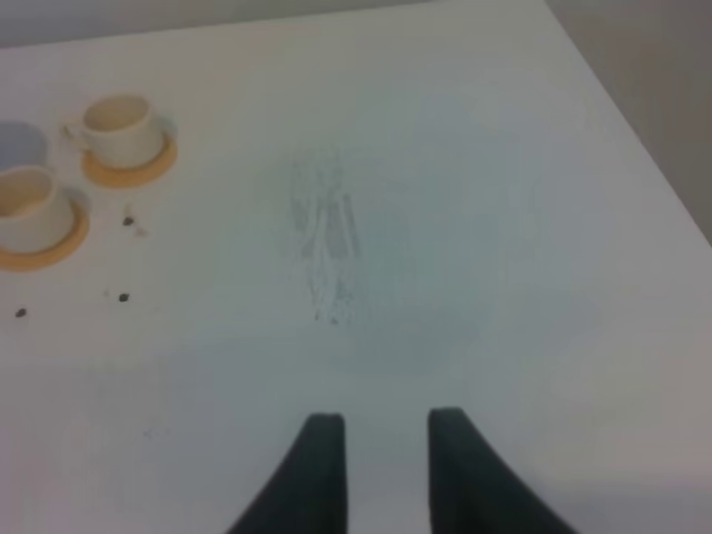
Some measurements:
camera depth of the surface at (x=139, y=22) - 70.4 cm
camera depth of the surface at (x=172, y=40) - 66.1 cm
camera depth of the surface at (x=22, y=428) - 38.7 cm
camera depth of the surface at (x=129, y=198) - 51.2 cm
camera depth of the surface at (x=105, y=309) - 44.2 cm
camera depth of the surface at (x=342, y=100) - 58.5 cm
